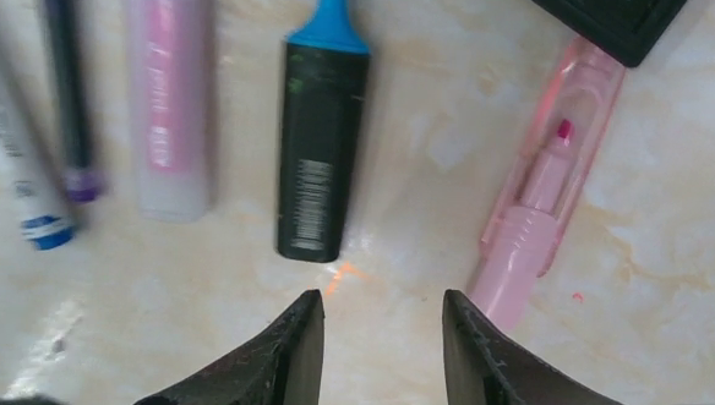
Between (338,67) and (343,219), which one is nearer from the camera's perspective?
(338,67)

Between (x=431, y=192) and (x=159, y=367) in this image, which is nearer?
(x=431, y=192)

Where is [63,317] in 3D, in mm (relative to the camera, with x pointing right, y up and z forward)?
(-117, -46, 217)

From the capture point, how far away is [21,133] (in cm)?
18.4

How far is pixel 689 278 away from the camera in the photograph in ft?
0.65

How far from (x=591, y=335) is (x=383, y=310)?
8.6 centimetres

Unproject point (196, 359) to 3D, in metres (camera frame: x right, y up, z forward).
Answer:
(-0.066, -0.065, 0.220)

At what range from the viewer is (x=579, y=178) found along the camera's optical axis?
7.32 inches

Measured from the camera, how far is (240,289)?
0.21m

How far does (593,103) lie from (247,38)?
118mm

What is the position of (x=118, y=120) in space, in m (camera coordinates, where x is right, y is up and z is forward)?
(-0.082, 0.028, 0.190)

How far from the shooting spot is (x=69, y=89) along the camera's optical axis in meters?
0.18

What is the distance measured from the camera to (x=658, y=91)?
176mm

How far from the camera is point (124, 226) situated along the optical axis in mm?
203

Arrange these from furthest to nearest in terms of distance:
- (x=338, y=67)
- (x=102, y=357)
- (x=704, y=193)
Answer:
(x=102, y=357) > (x=704, y=193) > (x=338, y=67)

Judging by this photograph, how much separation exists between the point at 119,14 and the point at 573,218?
0.561 ft

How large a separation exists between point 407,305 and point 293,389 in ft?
0.40

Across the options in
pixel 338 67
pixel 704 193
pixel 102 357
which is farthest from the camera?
pixel 102 357

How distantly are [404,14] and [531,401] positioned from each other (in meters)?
0.14

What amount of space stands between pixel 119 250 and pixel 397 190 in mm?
108

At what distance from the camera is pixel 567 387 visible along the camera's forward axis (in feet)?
0.26

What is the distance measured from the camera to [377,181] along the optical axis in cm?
19.2

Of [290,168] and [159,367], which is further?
[159,367]
